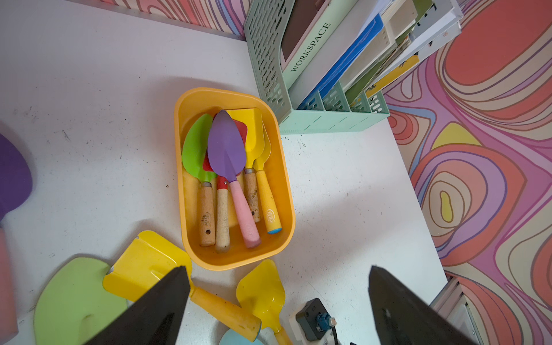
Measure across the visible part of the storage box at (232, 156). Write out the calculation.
Physical span ≈ 24.6 cm
Edges: (227, 90), (241, 265)
Span in the image = √((241 − 227)² + (265 − 90)²) = 176 px
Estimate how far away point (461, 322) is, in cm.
55.7
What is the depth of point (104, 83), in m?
0.288
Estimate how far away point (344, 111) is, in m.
0.434
